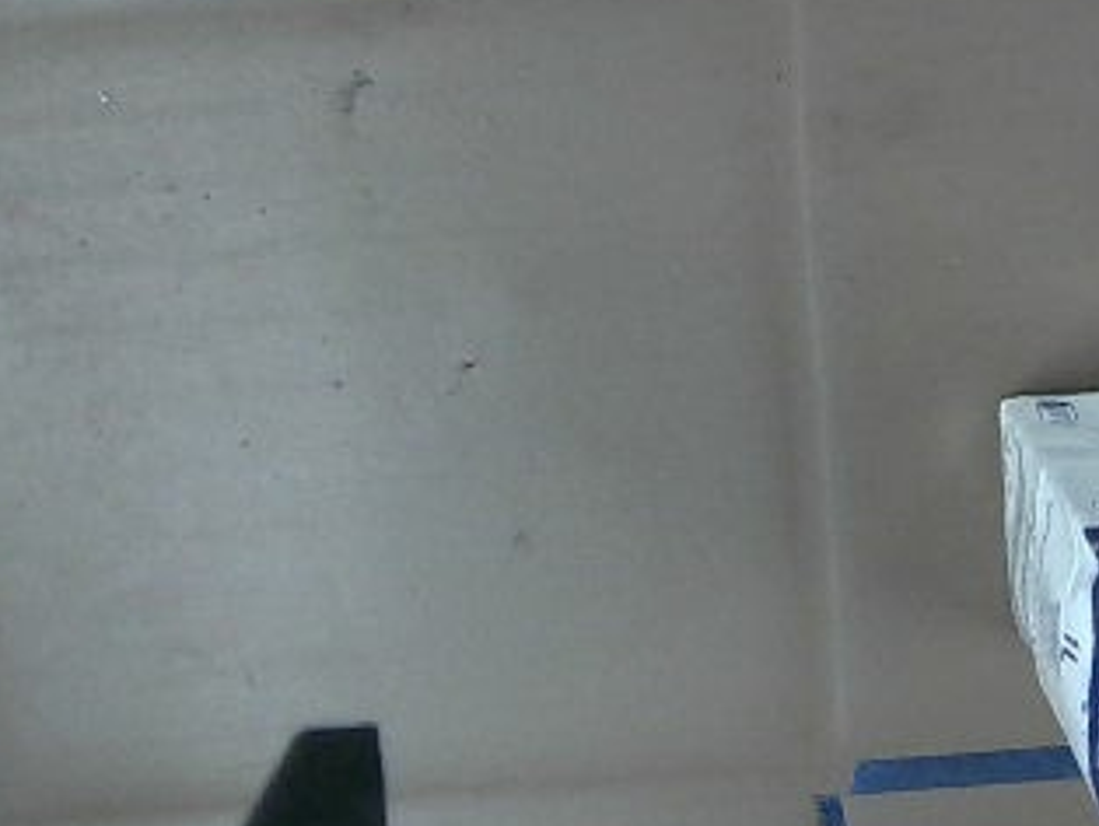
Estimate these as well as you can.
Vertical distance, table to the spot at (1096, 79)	0.0 in
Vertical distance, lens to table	17.4 in
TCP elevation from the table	11.4 in
